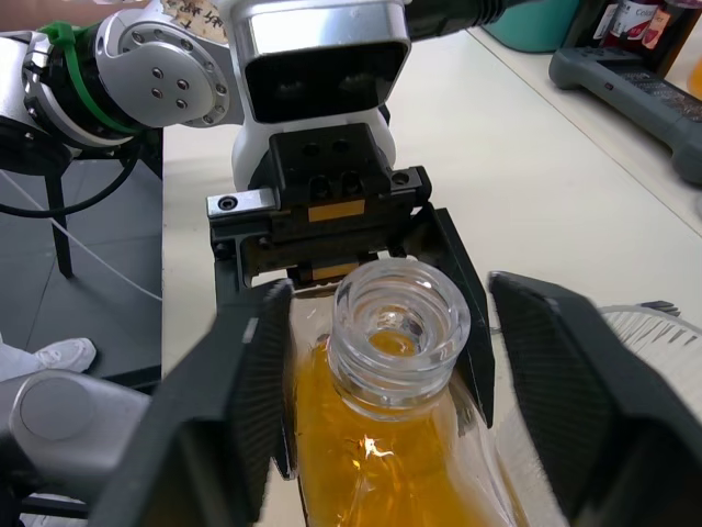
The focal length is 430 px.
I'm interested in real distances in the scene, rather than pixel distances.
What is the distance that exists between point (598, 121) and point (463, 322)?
0.431 meters

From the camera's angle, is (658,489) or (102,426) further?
(102,426)

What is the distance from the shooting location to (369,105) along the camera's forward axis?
13.1 cm

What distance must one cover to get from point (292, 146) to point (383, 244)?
4.9 cm

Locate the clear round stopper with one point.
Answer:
(400, 321)

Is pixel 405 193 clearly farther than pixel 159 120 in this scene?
No

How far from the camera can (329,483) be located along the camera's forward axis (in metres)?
0.096

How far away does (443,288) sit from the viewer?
10.2cm

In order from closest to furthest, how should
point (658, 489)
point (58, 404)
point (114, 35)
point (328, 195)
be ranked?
point (658, 489), point (328, 195), point (114, 35), point (58, 404)

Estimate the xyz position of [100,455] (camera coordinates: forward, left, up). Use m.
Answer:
(0.332, 0.197, -0.153)

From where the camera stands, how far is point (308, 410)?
0.336 ft

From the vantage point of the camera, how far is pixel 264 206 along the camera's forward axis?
130 millimetres

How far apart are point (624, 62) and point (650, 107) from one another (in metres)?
0.100

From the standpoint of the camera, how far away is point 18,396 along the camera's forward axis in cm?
28.8

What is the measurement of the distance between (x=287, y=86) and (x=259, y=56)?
0.015 m

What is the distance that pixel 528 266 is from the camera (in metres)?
0.296

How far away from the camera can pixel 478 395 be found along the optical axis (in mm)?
120

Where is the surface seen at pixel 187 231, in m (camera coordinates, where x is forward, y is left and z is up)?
(0.310, 0.119, 0.021)
